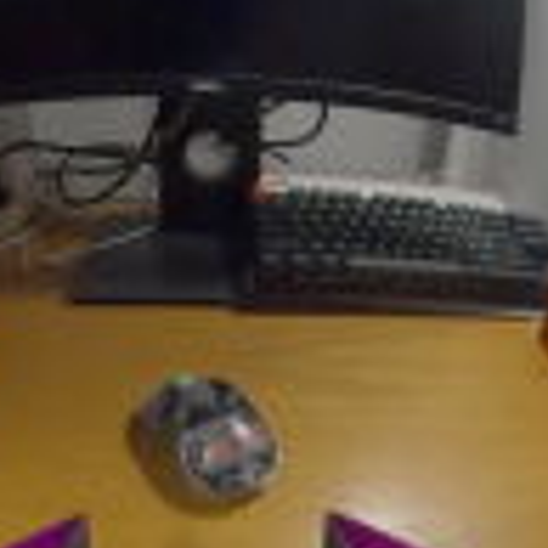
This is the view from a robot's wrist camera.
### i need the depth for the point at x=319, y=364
about 37.7 cm

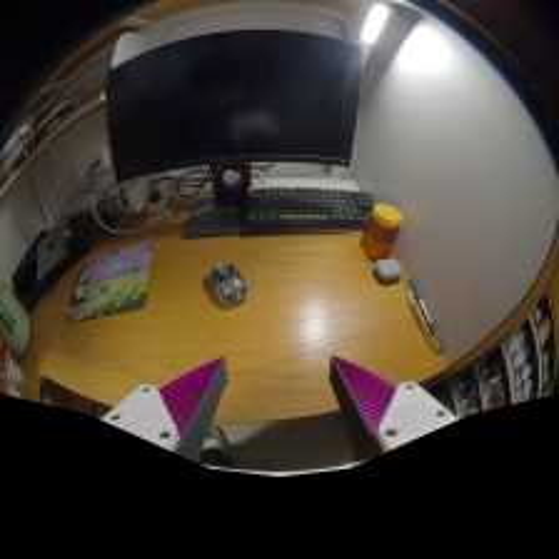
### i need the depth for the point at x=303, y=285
about 43.8 cm

